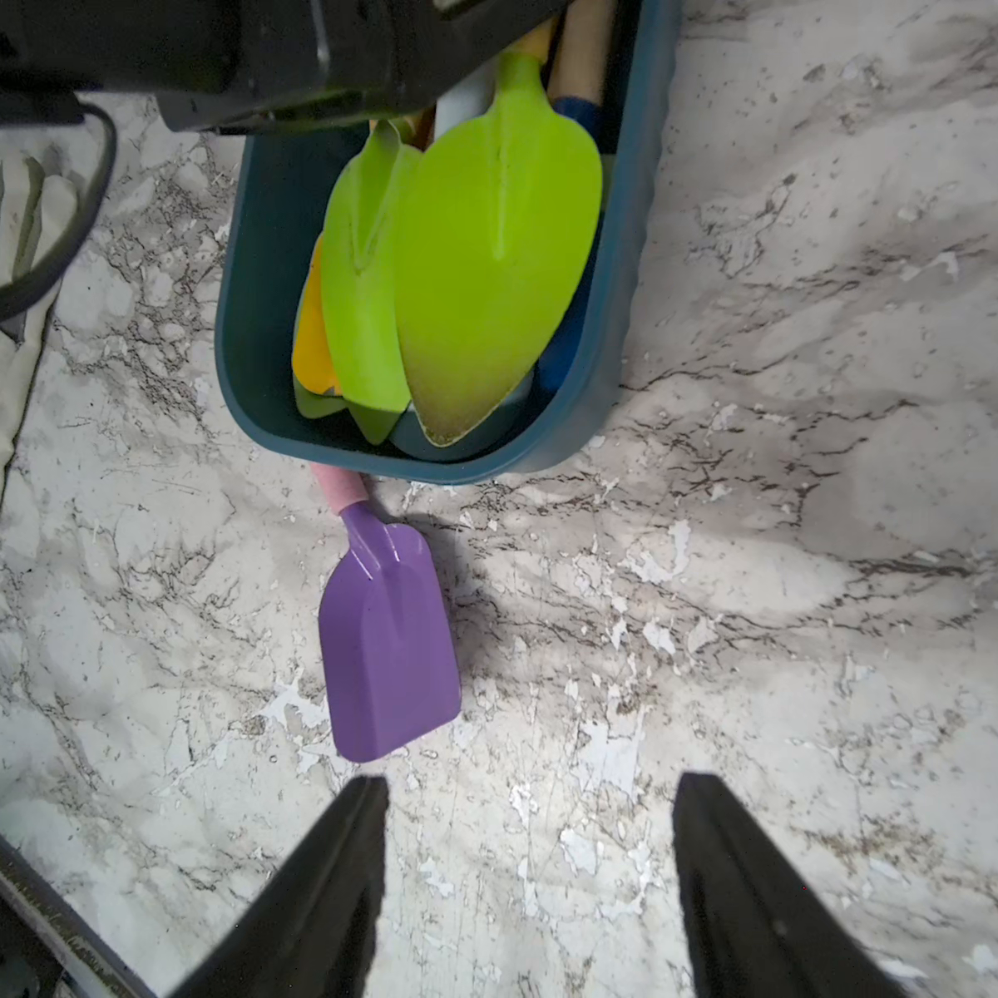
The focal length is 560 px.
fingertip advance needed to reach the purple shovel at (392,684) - 11.8 centimetres
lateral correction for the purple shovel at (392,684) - left
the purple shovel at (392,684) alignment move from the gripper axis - left 5.4 centimetres, down 8.7 centimetres
